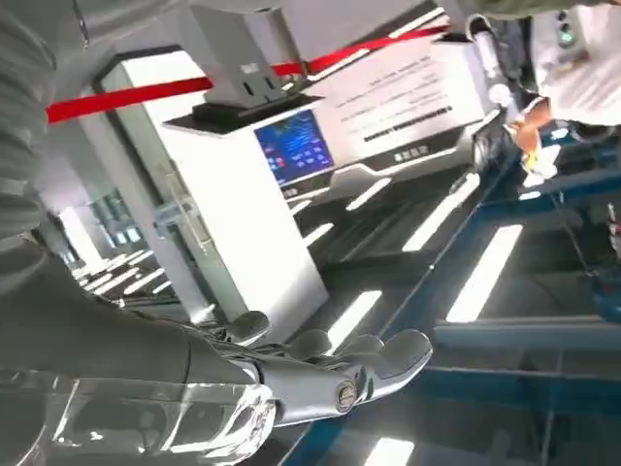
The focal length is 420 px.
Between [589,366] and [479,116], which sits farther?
[479,116]

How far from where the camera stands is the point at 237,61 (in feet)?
4.391

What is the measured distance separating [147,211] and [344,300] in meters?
2.025

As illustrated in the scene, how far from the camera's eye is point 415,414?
230.5 centimetres

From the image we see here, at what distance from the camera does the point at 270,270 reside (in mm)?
3763

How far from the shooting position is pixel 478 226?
13.038 ft

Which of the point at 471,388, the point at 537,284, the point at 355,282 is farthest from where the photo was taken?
the point at 355,282

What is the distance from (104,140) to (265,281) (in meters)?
1.884

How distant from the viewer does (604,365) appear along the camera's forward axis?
2088 mm

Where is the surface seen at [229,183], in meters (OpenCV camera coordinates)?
(-0.682, -0.422, 3.573)

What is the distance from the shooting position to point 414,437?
7.145 ft

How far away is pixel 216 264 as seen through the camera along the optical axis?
3524 mm

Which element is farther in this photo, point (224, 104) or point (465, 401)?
point (465, 401)

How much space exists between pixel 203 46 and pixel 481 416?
2.103 m

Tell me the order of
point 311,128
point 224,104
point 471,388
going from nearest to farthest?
point 224,104
point 471,388
point 311,128

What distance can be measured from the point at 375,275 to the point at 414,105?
131.78 inches

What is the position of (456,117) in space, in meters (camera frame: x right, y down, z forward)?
(2.158, -1.699, 6.139)

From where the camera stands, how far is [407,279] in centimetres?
391.2

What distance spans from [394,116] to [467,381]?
5.405 metres

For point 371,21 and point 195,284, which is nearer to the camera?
point 195,284

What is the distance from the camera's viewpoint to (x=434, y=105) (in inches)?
245.96

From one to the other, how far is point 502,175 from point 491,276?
230.4 centimetres

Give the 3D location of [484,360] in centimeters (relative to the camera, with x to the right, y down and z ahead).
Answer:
(104.4, 76.5, 247.2)
